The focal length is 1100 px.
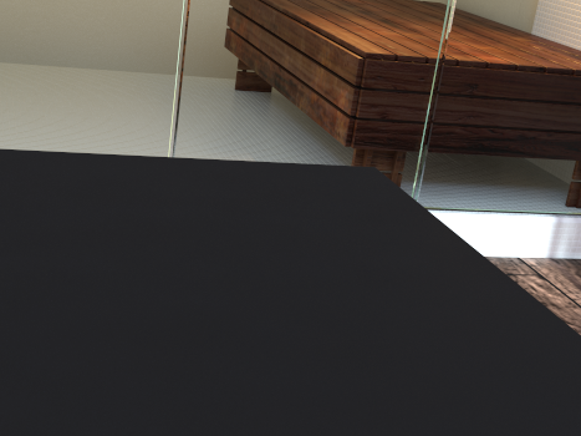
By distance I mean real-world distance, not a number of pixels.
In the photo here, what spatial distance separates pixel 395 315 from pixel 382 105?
2.50 m

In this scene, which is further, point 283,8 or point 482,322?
point 283,8

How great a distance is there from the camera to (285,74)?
283cm

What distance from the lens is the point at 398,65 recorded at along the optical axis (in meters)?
2.90

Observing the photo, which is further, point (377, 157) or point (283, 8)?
point (377, 157)

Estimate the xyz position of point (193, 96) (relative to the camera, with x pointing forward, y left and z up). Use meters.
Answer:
(2.79, 0.24, 0.30)

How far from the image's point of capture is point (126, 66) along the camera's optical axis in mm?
2725

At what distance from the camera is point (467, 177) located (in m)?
3.07

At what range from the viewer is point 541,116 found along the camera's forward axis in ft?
10.0

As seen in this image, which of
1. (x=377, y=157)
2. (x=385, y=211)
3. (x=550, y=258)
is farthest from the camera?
(x=550, y=258)

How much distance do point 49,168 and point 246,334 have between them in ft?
0.77

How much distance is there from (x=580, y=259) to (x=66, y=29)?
1.60 m

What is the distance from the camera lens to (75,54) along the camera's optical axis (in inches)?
106

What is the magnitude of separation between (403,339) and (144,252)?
0.43 ft

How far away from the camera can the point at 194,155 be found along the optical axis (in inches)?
112

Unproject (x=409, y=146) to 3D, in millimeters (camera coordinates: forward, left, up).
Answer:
(2990, -324, 194)

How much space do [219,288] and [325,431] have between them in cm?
13

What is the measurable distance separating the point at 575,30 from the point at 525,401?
2.75 metres

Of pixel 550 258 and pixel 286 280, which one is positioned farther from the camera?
pixel 550 258

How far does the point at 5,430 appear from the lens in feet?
1.08

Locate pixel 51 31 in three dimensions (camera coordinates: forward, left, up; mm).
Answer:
(2652, 567, 441)

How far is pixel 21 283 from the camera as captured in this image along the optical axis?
0.44 meters

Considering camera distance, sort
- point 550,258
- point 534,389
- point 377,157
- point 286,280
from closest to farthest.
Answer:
1. point 534,389
2. point 286,280
3. point 377,157
4. point 550,258
